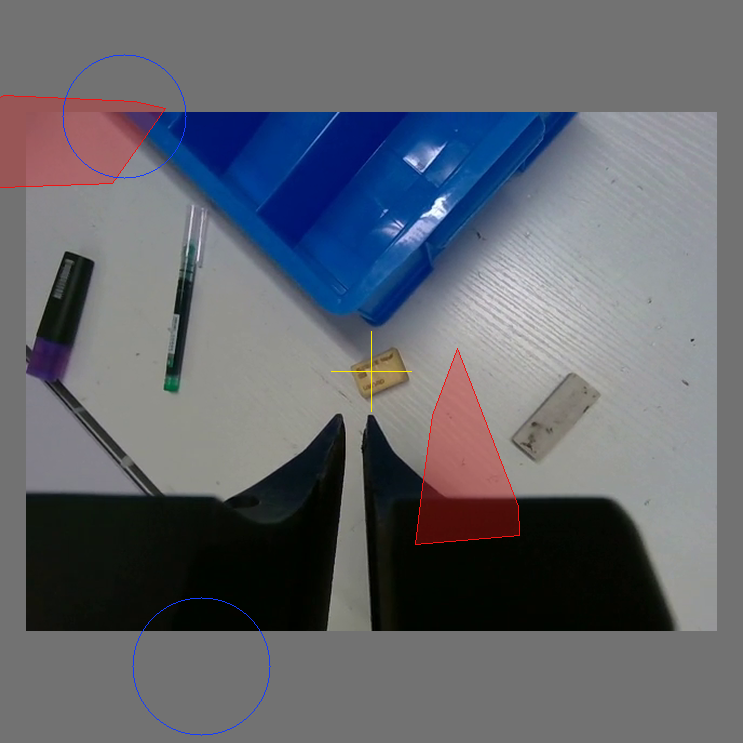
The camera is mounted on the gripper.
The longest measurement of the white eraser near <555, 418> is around 5.5 centimetres.
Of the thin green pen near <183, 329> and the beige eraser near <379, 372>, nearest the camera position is the beige eraser.
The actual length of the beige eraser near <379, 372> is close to 3.4 centimetres.
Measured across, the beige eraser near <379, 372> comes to 2.2 centimetres.
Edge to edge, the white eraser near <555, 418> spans 2.2 centimetres.
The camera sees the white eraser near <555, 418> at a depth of 25.2 centimetres.
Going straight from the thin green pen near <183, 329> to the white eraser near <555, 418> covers 27.1 centimetres.
